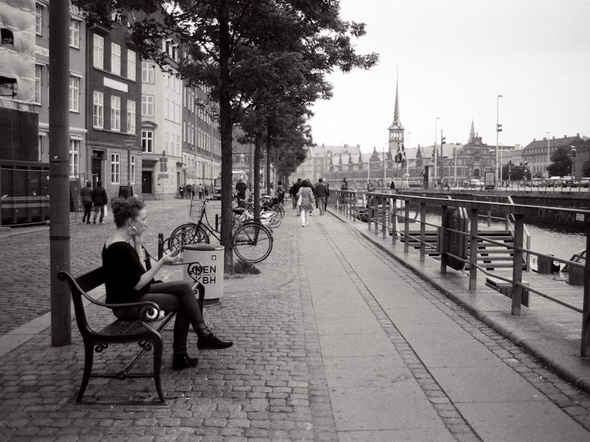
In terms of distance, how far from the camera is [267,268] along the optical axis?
12328mm

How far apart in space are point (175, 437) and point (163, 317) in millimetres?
1351

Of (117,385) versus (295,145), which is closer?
(117,385)

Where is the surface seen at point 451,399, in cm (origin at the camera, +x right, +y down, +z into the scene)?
(111, 126, 474)

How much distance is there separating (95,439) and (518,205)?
4.99 metres

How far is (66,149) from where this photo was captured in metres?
6.17

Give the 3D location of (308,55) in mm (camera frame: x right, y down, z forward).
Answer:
(369, -4710, 19012)

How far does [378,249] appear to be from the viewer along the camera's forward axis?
51.9 feet

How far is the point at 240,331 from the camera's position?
274 inches

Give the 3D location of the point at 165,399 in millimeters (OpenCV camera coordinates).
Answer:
(-902, 1242, 4619)

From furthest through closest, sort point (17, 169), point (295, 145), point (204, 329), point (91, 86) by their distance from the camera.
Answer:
point (295, 145)
point (91, 86)
point (17, 169)
point (204, 329)

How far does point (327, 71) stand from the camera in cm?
2171

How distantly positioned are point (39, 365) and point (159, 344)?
5.05 ft

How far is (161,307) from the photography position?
5.22m

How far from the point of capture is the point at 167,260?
16.9 feet

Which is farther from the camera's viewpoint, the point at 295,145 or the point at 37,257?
the point at 295,145

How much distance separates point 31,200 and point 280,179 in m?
54.7

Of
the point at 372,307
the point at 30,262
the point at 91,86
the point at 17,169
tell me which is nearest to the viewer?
the point at 372,307

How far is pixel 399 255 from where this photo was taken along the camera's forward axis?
13.6 metres

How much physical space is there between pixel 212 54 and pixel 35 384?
27.6 feet

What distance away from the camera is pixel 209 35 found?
11854 mm

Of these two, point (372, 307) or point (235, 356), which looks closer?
point (235, 356)

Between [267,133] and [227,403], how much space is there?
26816 millimetres
